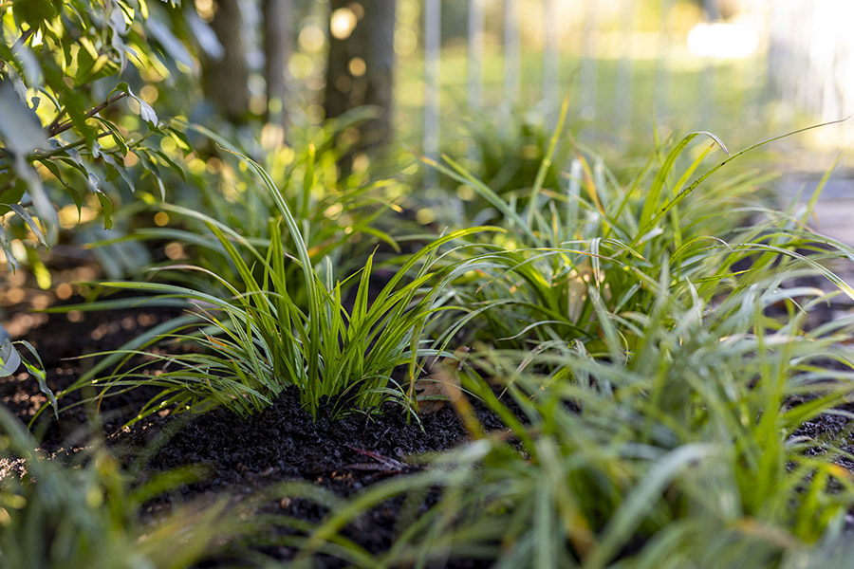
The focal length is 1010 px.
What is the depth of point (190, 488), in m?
0.76
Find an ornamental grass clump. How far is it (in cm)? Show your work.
Pixel: (293, 327)
Edges: (65, 392), (456, 308)
Size in the image = √((456 − 65)² + (392 − 308)²) = 400 px
Real size ≈ 34.5 cm
Distance from the camera = focal length × real size / size in the image = 1010 × 34.5 / 400 = 87.1 cm
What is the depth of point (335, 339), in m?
0.85
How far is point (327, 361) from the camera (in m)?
0.85
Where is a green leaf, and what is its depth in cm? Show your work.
Pixel: (39, 375)
Edges: (23, 339), (58, 417)
Size in the image = √((58 − 23)² + (417 − 339)²) = 85 px
Real size ≈ 6.8 cm
Distance from the camera = focal length × real size / size in the image = 1010 × 6.8 / 85 = 80.8 cm
